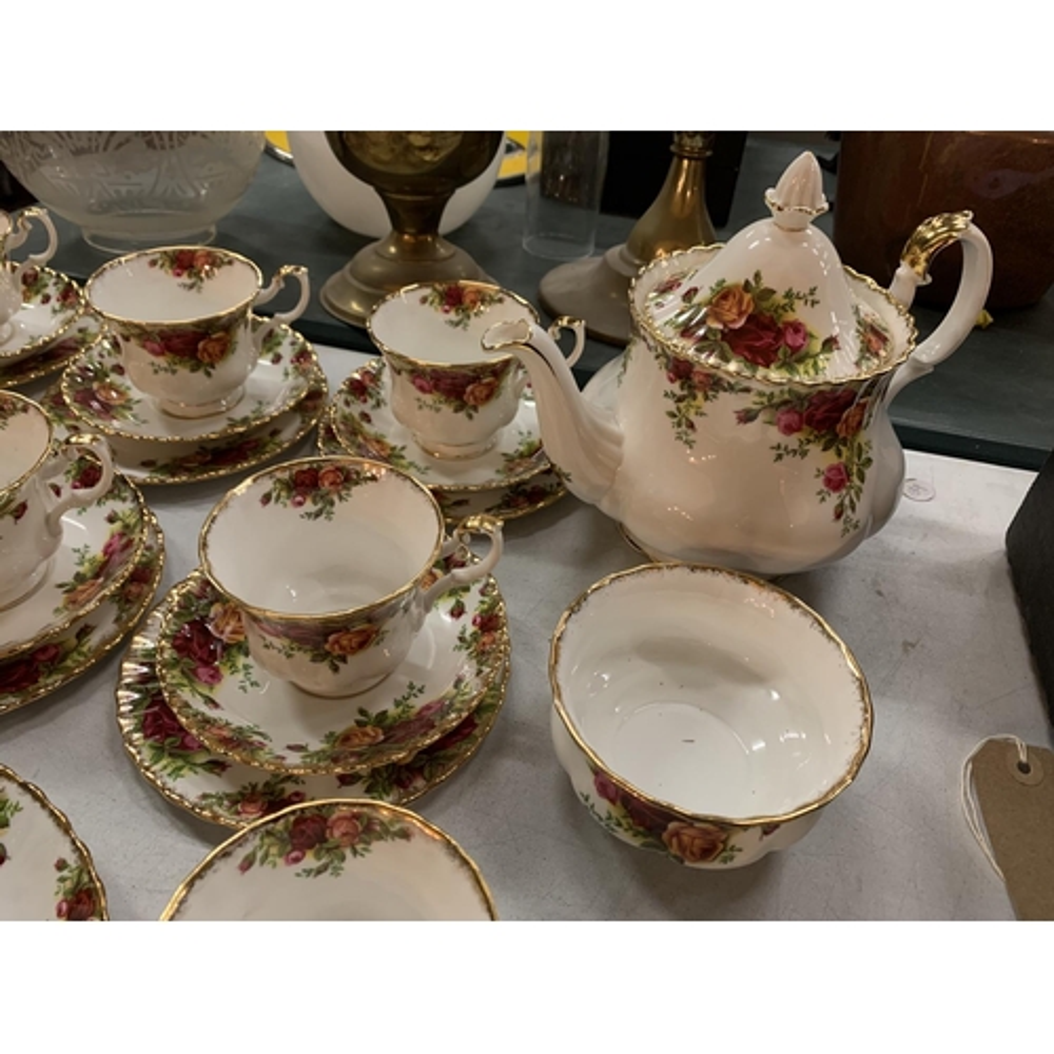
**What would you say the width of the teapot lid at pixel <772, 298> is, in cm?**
Approx. 9.9 cm

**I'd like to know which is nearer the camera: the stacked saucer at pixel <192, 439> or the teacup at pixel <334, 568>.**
The teacup

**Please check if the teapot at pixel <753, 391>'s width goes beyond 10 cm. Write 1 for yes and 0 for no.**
1

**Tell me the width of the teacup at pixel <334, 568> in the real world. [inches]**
Approx. 4.0 in

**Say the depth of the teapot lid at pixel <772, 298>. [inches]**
Approx. 20.2 in

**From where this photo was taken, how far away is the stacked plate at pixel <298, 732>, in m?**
Approx. 0.504 m

